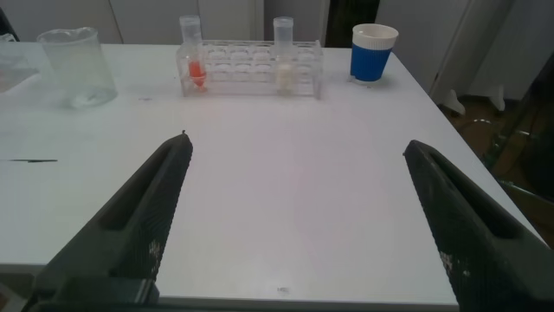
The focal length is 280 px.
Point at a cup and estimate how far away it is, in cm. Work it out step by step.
Position in the image: (374, 35)
Edge pixels: (372, 80), (375, 24)
Size in pixels = √((375 - 372)² + (80 - 24)²) = 56 px
Real size ≈ 9.6 cm
Distance = focal length · real size / size in pixels = 280 · 9.6 / 56 = 48.0 cm
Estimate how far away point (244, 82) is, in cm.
49.6
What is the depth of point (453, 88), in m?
1.693
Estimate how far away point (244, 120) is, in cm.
43.2
